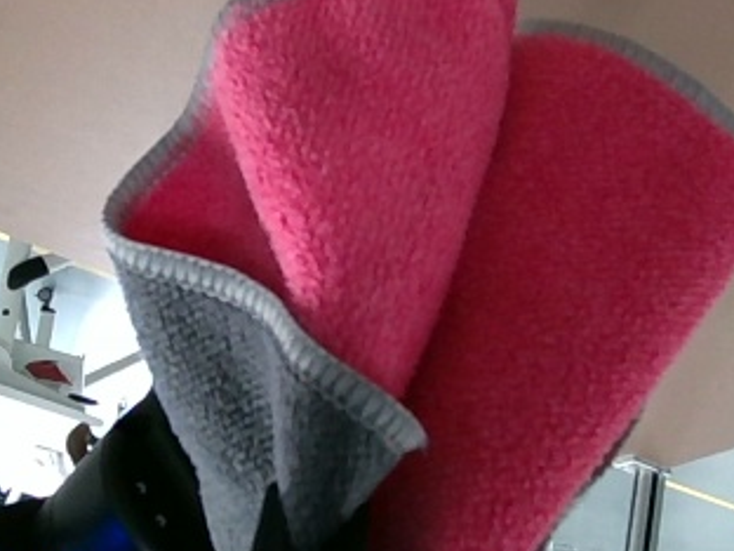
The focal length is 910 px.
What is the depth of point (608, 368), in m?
0.169
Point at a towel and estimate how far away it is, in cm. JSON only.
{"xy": [415, 224], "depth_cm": 16.3}
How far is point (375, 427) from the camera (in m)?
0.150
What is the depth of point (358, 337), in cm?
15.7
